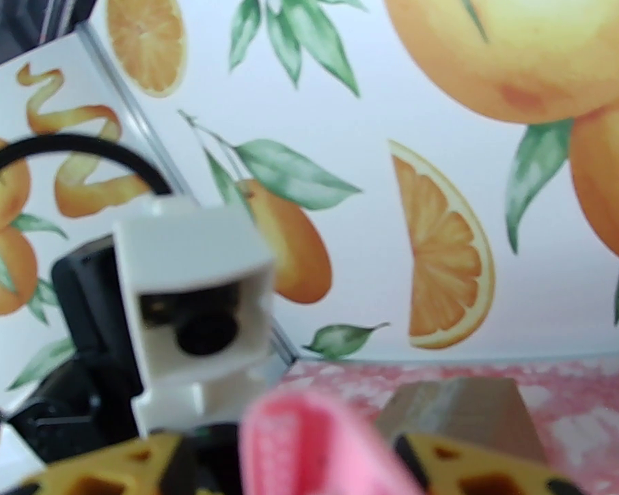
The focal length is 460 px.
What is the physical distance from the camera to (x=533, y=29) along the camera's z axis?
0.366 meters

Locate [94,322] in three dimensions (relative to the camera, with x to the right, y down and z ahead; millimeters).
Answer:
(-102, 36, 197)

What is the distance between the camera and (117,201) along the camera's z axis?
35.50 inches

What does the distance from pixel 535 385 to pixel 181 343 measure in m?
0.550

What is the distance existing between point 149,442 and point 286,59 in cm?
59.9

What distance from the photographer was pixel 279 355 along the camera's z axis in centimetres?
106.1

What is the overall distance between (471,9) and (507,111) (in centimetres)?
11.7

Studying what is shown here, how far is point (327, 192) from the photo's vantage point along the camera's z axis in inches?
27.53

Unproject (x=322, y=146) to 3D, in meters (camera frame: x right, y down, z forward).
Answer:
(0.019, -0.147, 0.653)

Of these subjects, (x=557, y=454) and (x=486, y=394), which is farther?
(x=557, y=454)

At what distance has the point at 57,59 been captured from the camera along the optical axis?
840mm

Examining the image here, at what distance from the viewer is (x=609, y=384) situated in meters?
0.433

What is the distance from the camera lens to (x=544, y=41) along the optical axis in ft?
1.198

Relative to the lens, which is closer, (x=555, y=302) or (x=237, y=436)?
(x=237, y=436)

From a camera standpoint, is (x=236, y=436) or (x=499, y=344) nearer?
(x=236, y=436)

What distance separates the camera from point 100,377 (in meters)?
0.216

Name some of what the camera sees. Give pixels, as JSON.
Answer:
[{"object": "knife", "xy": [321, 468]}]

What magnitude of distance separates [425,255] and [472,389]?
309mm
